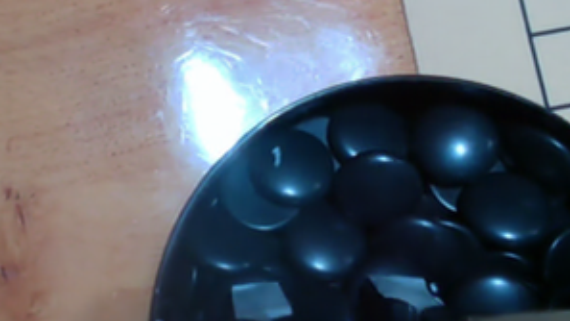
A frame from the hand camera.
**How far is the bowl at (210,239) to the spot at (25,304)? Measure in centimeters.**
Straight line: 7.0 centimeters.

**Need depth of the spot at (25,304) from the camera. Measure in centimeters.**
Maybe 25.2 centimeters.

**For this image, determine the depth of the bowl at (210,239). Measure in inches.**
Roughly 8.6 inches.

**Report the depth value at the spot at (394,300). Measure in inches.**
The spot at (394,300) sits about 8.9 inches away.

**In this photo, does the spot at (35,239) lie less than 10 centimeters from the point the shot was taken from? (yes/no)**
no

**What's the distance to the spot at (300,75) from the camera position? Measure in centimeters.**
26.4 centimeters.

